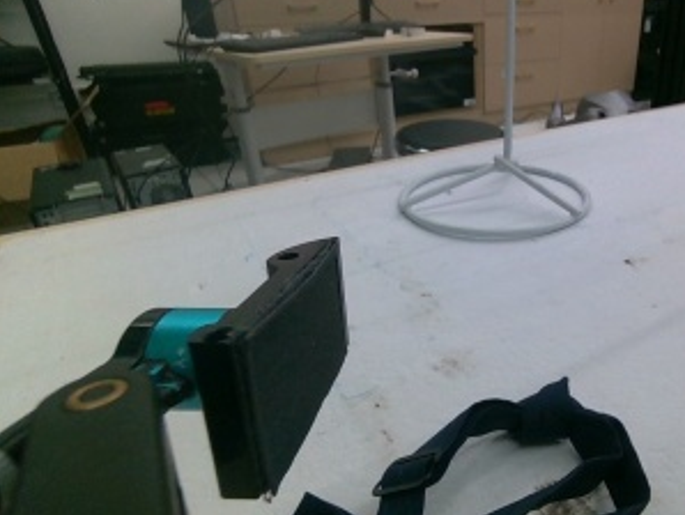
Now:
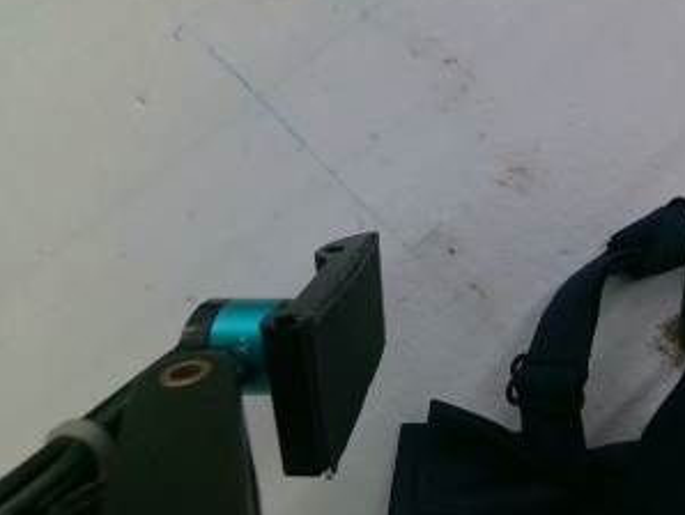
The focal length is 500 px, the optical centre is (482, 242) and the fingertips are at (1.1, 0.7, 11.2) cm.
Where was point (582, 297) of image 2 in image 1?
[460, 421]
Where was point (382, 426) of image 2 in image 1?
out of view
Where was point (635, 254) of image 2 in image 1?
[515, 405]
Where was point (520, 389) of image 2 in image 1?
[384, 483]
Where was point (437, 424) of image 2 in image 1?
[306, 512]
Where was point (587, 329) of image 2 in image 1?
[453, 438]
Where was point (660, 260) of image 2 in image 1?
[537, 418]
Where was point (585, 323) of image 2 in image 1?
[453, 434]
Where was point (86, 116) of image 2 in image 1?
[156, 289]
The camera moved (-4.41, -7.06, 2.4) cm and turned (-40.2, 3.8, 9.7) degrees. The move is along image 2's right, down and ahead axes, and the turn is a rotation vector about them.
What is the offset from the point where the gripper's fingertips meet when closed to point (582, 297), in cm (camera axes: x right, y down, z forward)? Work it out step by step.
In image 1: (460, 421)
Lens distortion: small
Without the rotation = (460, 421) rotated by (40.2, -3.8, -9.7) degrees = (425, 61)
Disparity in y = 61 - 297 = -236 px
Pixels from centre = 61 - 242 = -181 px
Depth = (focal length * move down - pixels from centre * move ahead) / disparity = (500 * (-7.06) - (-181) * 2.4) / (-236) = (-3530 - (-434.4)) / (-236) = -3095.6 / (-236) = 13.1 cm
Right of the camera = (x - centre x) * depth / focal length = (582 - 482) * 13.1 / 500 = 2.6 cm
Down from the camera = (y - centre y) * depth / focal length = (297 - 242) * 13.1 / 500 = 1.4 cm
Offset = (right, down, depth) - fingertips = (2.6, 1.4, 13.1) - (1.1, 0.7, 11.2) = (1.5, 0.7, 1.9) cm
Between the fingers? no
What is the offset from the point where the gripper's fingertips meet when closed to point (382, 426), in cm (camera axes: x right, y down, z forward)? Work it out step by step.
In image 1: out of view, so can't triangulate
Depth by eye: about 14.4 cm
Right of the camera = (x - centre x) * depth / focal length = (382 - 482) * 14.4 / 500 = -2.9 cm
Down from the camera = (y - centre y) * depth / focal length = (426 - 242) * 14.4 / 500 = 5.3 cm
Offset = (right, down, depth) - fingertips = (-2.9, 5.3, 14.4) - (1.1, 0.7, 11.2) = (-4.0, 4.6, 3.2) cm
Between the fingers? no
